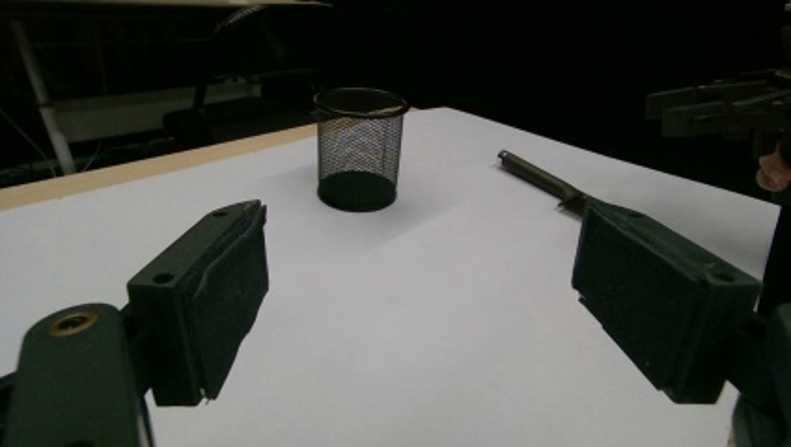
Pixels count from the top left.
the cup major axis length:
12.8 cm.
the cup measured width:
7.5 cm.
